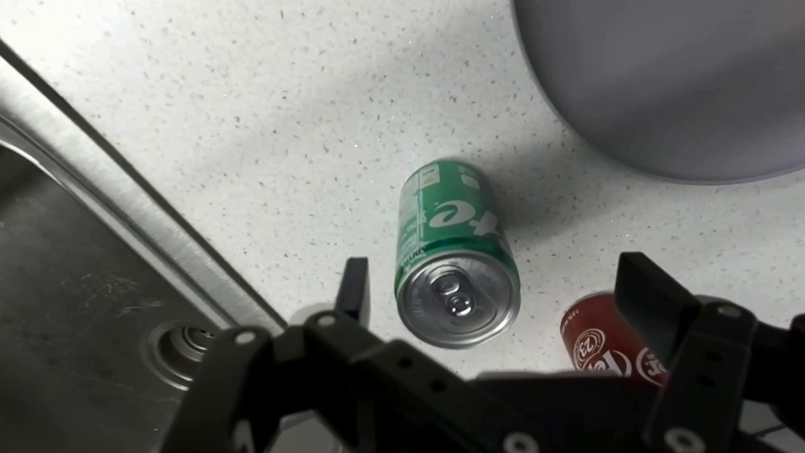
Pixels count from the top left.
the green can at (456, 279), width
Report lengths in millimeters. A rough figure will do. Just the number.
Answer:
51
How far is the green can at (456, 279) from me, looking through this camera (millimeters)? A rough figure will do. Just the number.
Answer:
194
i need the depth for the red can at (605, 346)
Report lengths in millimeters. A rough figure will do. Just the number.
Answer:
289
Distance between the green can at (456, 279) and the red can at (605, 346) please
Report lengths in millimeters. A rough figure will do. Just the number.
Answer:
151
